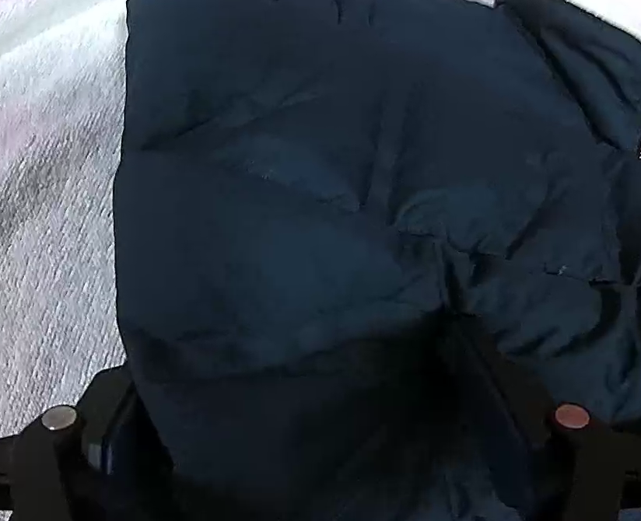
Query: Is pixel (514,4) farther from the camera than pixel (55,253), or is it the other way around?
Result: Pixel (514,4).
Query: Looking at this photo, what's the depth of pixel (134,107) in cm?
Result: 12.6 cm.
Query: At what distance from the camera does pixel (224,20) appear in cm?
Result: 13.6 cm.
